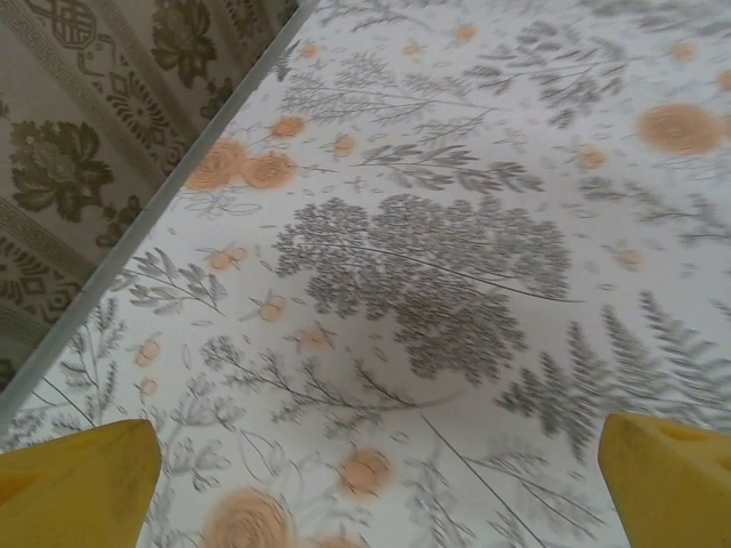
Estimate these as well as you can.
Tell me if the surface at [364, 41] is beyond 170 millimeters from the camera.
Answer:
yes
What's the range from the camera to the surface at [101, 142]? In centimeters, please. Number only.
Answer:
30.4
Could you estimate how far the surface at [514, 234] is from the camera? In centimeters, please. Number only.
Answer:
23.3
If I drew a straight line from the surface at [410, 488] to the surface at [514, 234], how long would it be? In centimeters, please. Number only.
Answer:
13.4
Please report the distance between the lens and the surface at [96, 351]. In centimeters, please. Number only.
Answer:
23.7
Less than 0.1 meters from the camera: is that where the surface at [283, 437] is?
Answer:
no
